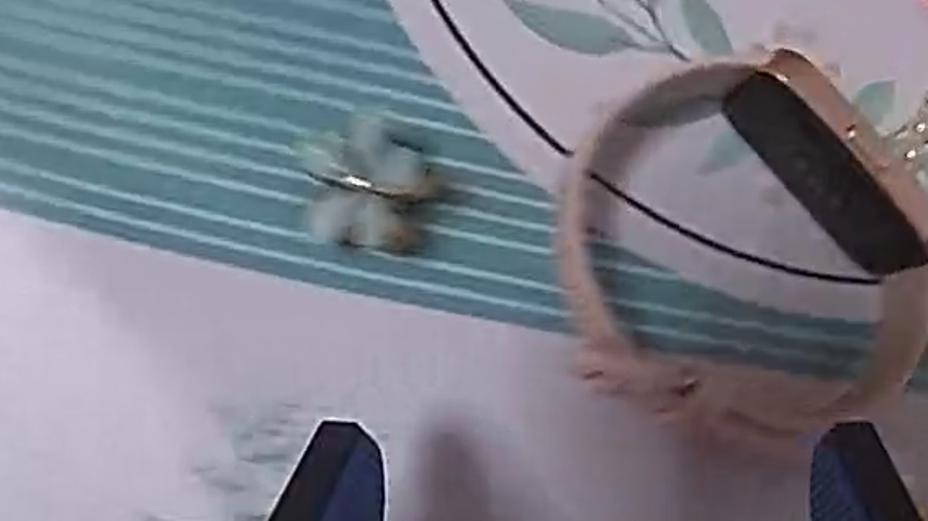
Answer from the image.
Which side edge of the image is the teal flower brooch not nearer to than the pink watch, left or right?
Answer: right
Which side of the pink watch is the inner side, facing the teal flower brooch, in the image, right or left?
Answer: left
